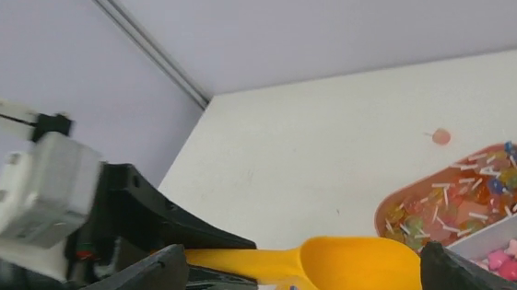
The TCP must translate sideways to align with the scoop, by 3.4 centimetres to the right.
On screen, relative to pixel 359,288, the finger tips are higher.
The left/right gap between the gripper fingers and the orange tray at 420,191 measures 14.1 centimetres to the right.
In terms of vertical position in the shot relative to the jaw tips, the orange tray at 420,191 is further up.
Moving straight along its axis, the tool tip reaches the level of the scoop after 8.0 centimetres.
